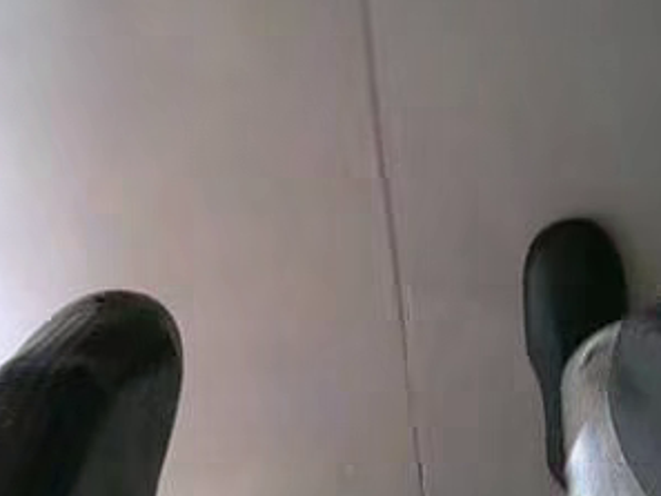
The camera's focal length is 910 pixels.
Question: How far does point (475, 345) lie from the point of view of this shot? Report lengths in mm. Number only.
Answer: 611

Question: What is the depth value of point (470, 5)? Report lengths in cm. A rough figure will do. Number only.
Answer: 58

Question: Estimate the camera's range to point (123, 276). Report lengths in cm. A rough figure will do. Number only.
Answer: 61

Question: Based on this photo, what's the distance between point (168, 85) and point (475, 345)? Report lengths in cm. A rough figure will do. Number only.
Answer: 27

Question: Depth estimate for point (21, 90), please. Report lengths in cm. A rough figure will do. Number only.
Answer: 60

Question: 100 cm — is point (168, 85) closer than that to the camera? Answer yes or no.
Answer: Yes.

